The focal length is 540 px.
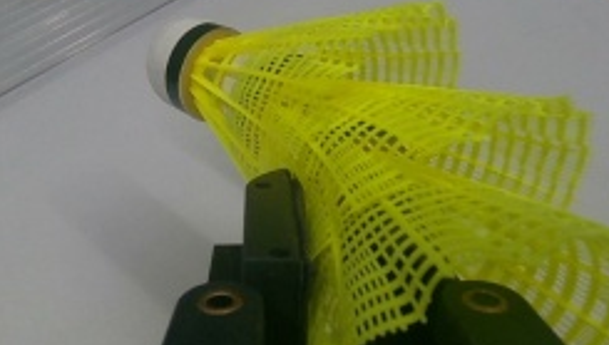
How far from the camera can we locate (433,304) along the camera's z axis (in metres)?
0.072

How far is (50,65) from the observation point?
0.852ft

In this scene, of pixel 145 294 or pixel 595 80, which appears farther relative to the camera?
pixel 595 80

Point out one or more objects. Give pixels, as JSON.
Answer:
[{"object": "skirt", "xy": [441, 192]}]

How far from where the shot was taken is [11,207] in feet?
0.656

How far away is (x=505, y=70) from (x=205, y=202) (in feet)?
0.504

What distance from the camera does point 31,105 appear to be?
9.47 inches

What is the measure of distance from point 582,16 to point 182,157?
0.715ft

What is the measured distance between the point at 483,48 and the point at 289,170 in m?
0.203

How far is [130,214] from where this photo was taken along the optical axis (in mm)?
198

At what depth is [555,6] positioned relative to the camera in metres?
0.295

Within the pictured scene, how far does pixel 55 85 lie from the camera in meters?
0.250

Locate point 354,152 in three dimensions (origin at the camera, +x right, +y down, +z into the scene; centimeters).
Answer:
(0.8, -0.3, 9.2)

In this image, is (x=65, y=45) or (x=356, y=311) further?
(x=65, y=45)

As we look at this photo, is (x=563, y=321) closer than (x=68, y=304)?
Yes

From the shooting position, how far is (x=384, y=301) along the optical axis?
7.4 cm

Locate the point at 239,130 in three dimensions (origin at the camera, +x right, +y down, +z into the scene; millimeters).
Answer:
(-14, -9, 116)

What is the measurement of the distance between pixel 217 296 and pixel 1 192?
173 millimetres
